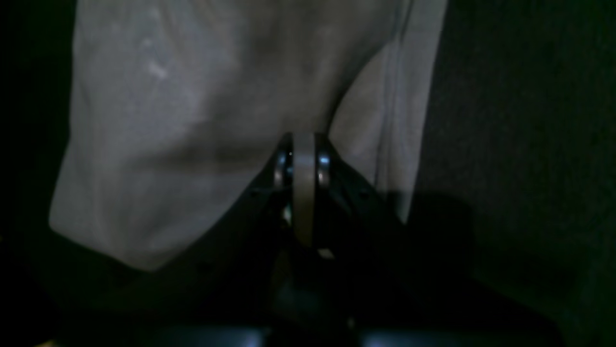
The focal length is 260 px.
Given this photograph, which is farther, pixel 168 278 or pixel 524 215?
pixel 524 215

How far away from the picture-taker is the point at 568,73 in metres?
0.07

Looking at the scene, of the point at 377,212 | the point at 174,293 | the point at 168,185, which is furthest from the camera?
the point at 168,185

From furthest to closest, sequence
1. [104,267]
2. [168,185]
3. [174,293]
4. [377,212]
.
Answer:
[104,267] > [168,185] > [377,212] > [174,293]

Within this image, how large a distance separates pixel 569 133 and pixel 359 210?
0.209ft

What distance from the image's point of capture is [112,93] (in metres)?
0.15

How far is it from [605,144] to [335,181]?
7.5 cm

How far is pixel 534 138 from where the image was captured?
0.08m

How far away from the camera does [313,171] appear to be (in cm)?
9.1

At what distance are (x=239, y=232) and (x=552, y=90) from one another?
95 mm

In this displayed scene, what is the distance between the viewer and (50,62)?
185 millimetres

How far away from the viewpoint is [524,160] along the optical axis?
79 millimetres

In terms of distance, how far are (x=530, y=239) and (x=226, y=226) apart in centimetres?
9.0

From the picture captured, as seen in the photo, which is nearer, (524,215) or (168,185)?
(524,215)

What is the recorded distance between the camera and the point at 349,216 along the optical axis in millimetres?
74

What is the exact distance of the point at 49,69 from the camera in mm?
187

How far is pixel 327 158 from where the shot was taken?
93 mm

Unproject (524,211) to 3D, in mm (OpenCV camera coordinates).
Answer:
(66, 12, 81)

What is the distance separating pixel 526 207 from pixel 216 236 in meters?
0.09

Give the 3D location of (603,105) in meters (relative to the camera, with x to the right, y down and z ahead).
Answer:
(0.079, -0.018, 0.069)

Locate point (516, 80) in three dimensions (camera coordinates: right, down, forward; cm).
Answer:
(6.2, -2.8, 7.8)

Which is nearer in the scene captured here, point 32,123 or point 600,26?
point 600,26

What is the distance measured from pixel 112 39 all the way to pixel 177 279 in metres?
0.16
